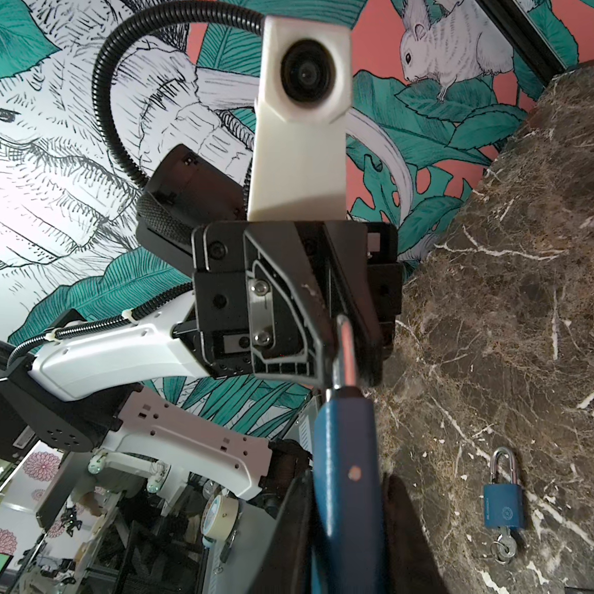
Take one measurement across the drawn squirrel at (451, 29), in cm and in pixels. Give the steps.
Physical span ≈ 16.9 cm
Edge pixels: (400, 52), (486, 15)
Span in the image = √((486 − 400)² + (52 − 15)²) = 94 px
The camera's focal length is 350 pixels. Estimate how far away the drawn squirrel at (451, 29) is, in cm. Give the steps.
Distance = focal length × physical span / span in the image = 350 × 16.9 / 94 = 62.9 cm
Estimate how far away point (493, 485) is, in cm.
34.2
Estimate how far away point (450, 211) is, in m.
0.741
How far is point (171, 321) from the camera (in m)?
0.298
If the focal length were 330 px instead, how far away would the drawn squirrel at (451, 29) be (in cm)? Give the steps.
Distance = focal length × physical span / span in the image = 330 × 16.9 / 94 = 59.3 cm
